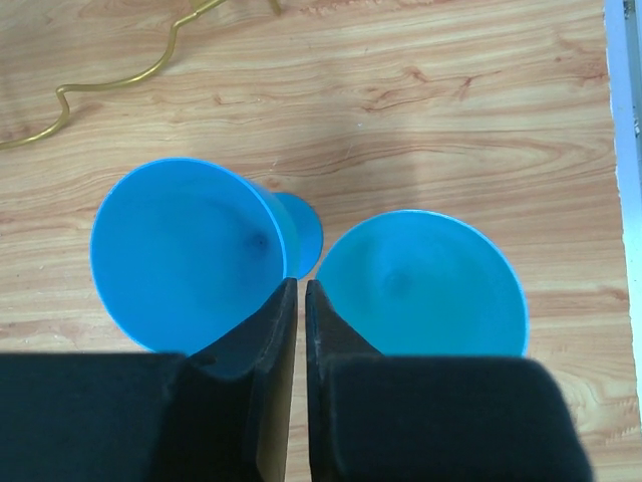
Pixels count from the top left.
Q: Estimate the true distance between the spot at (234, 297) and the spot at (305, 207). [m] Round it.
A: 0.12
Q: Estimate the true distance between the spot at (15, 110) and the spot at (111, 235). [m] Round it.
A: 0.27
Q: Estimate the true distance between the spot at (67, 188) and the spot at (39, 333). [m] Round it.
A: 0.13
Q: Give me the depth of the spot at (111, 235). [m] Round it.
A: 0.17
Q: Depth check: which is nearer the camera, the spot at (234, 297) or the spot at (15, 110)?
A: spot at (234, 297)
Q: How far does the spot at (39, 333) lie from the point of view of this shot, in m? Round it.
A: 0.35
